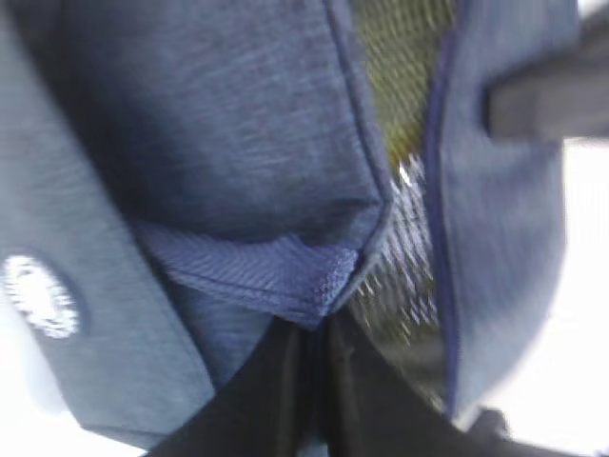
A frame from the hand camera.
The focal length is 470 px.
[request] How far does pixel (314, 329) lie from the point of view of this shot?
[reply] Looking through the camera, pixel (314, 329) is about 0.102 m away.
[request] Range to pixel (304, 350)?
[reply] The depth of pixel (304, 350) is 0.098 m.
[request] I wonder if pixel (378, 439) is further away from the camera than pixel (347, 362). Return a boolean.
[reply] false
[request] How far away does pixel (401, 408) sit from the point where this was shot?
[reply] The estimated depth of pixel (401, 408) from the camera is 0.073 m.
